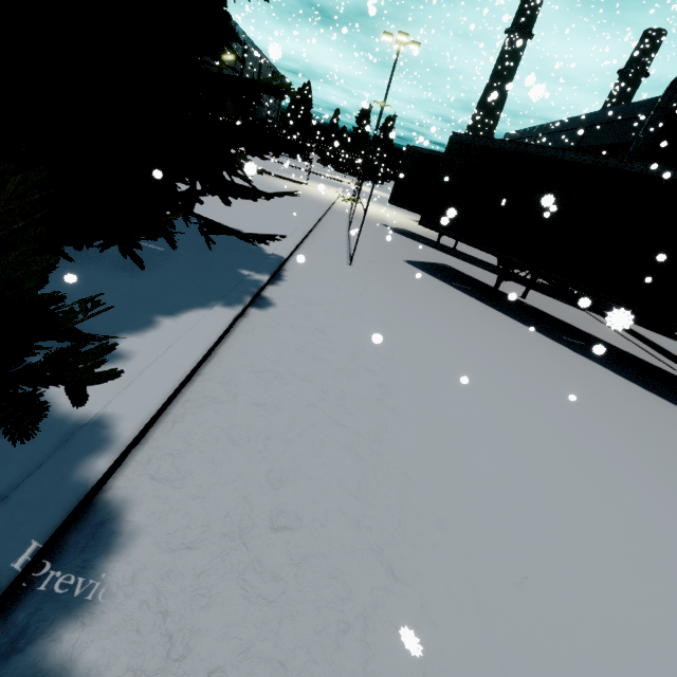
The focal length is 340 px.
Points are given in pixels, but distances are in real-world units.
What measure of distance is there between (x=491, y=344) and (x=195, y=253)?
6.36m

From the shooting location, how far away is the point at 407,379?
5051 millimetres

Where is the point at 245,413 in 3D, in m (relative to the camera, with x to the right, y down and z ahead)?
(-0.93, 0.75, 3.39)

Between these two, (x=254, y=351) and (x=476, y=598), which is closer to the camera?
(x=476, y=598)

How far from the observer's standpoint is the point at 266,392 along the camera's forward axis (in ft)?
12.3

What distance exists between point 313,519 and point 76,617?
144 cm

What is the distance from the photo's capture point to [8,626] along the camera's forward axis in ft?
5.50

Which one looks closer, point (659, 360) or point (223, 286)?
point (223, 286)

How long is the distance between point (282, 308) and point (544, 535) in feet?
14.9

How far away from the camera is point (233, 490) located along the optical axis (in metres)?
2.61

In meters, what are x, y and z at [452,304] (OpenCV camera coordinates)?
(3.08, -0.93, 9.18)

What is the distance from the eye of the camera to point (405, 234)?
61.1 ft

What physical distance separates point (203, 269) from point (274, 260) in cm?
173

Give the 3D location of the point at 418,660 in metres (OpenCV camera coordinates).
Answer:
(0.48, 1.94, 2.04)

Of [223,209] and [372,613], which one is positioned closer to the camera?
[372,613]

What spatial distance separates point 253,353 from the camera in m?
4.32

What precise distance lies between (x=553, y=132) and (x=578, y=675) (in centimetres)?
4231

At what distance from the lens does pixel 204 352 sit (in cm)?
381

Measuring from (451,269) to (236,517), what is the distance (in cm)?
1279

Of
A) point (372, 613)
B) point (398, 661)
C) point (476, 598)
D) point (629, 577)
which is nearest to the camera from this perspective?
point (398, 661)

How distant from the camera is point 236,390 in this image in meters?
3.64

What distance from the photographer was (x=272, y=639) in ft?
6.27

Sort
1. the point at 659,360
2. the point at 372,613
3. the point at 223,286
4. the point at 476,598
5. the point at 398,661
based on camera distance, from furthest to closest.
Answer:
the point at 659,360
the point at 223,286
the point at 476,598
the point at 372,613
the point at 398,661
